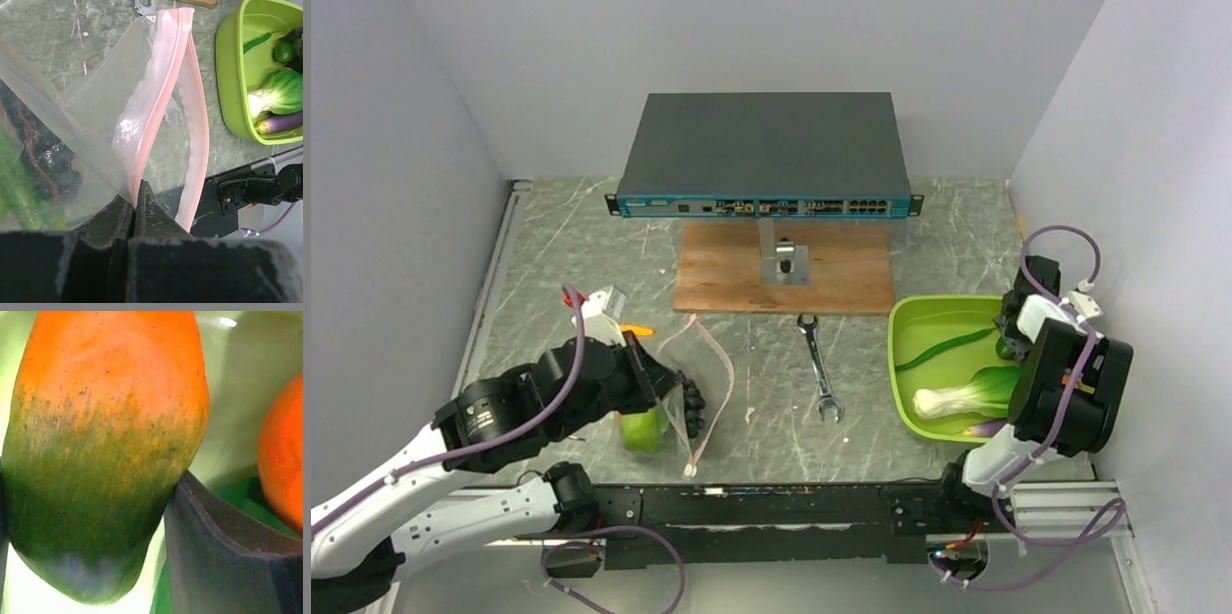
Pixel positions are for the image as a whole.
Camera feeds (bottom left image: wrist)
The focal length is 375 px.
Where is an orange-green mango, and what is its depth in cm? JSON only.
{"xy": [108, 387], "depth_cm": 9.7}
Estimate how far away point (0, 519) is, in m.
0.115
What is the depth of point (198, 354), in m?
0.107
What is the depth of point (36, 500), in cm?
10.9
